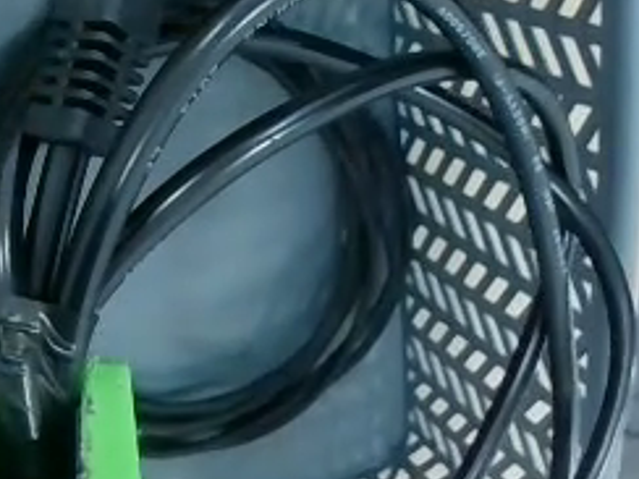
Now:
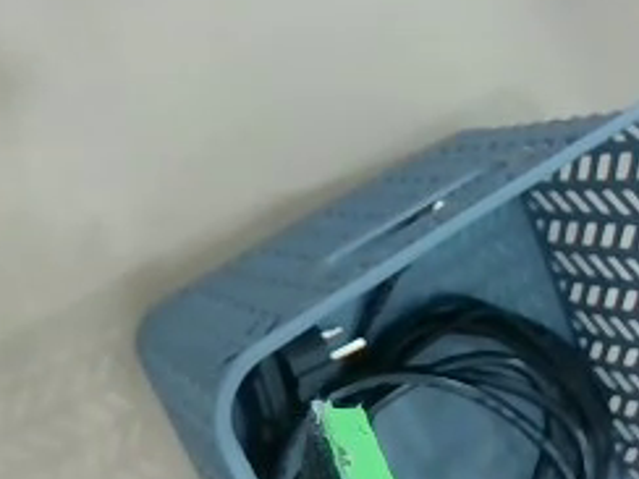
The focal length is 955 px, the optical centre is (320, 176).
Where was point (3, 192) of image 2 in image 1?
out of view
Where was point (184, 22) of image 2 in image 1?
out of view
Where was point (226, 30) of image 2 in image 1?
out of view
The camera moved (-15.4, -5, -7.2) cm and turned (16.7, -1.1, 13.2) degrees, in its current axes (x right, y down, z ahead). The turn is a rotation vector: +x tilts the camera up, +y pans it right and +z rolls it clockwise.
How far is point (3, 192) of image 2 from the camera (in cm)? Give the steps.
Same point in image 1: out of view, so can't triangulate
Depth ≈ 38.0 cm
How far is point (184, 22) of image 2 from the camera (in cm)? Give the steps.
Same point in image 1: out of view, so can't triangulate
Depth ≈ 38.2 cm
